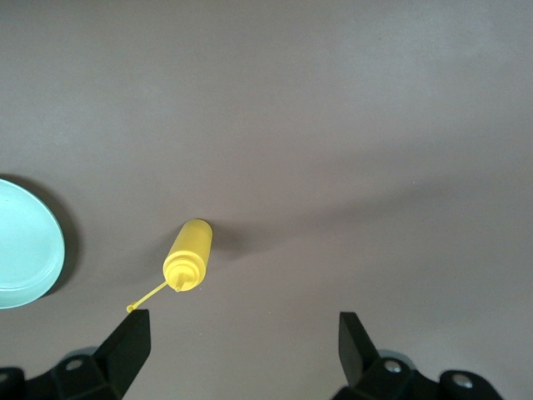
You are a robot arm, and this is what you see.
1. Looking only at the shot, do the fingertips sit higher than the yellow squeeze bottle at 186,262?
No.
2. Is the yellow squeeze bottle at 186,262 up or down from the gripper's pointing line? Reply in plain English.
It's down.
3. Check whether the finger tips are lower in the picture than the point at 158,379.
No.
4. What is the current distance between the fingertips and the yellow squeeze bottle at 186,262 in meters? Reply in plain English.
About 0.208 m straight-line.
